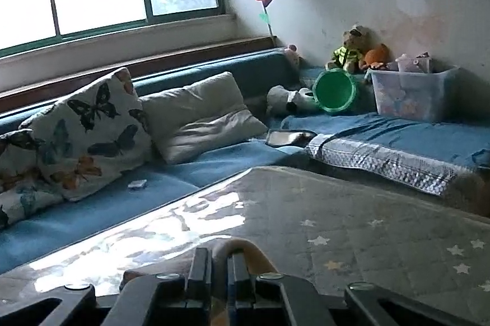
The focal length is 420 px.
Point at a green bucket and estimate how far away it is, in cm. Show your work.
Location: (335, 90)
Edge pixels: (315, 100), (355, 80)
Apparent size = √((355 − 315)² + (100 − 80)²) = 45 px
True size ≈ 26.3 cm
Distance = focal length × true size / apparent size = 420 × 26.3 / 45 = 245.5 cm
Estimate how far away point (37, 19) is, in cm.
260.6
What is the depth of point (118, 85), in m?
2.050
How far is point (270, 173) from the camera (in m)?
0.799
